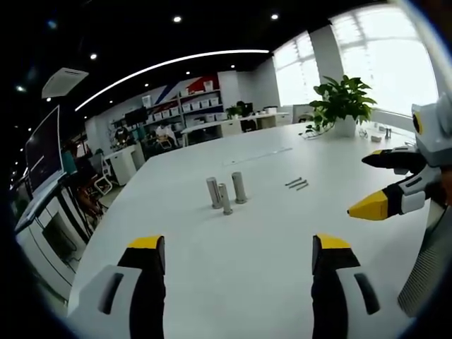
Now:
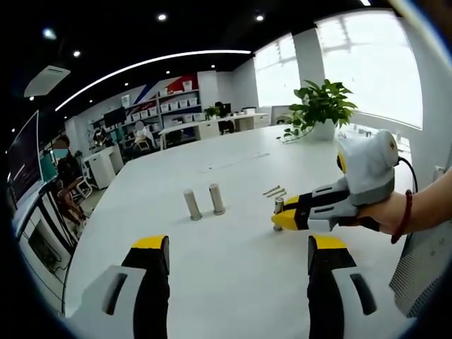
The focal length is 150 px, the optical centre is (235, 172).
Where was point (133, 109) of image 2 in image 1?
[154, 109]
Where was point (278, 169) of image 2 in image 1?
[300, 162]
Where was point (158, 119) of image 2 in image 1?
[180, 119]
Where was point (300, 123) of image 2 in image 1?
[321, 120]
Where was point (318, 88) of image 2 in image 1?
[337, 84]
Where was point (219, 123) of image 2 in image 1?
[242, 122]
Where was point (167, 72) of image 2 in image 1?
[187, 73]
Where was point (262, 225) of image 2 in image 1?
[284, 216]
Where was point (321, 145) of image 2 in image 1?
[343, 141]
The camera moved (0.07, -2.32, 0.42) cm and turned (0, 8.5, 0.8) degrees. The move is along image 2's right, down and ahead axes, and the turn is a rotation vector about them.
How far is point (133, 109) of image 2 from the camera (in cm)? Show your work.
In image 1: (154, 109)
Lens distortion: too large to triangulate
Depth by eye ≈ 389.3 cm
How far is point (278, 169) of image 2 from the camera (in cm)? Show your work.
In image 1: (300, 162)
Lens distortion: too large to triangulate
Depth by eye ≈ 46.9 cm
